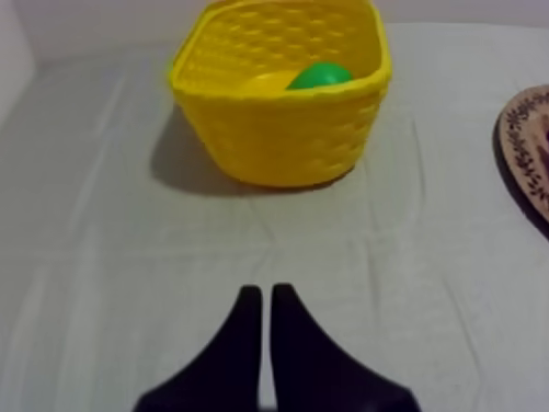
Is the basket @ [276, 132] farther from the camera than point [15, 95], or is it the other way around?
Point [15, 95]
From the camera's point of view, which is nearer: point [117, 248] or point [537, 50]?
Point [117, 248]
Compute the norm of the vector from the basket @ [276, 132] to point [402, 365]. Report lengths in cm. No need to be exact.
Approximately 20cm
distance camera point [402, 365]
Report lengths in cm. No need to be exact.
Approximately 26cm
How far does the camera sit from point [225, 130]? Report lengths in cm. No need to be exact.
Approximately 34cm
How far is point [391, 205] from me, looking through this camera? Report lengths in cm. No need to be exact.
Approximately 37cm
